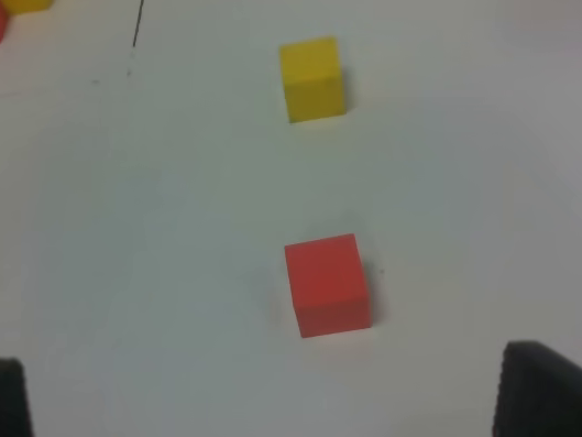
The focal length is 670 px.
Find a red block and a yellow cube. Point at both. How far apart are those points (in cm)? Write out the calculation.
Red block: at (326, 274), depth ≈ 36.8 cm
Yellow cube: at (311, 70), depth ≈ 45.8 cm
Gap in the image plane ≈ 13.1 cm
Depth gap = 45.8 − 36.8 = 9.0 cm
Distance = √(gap in the image plane² + depth gap²) = √(13.1² + 9.0²) = 15.9 cm
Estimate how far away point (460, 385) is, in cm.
35.7
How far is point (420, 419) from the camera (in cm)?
34.9
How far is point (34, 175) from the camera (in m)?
0.496
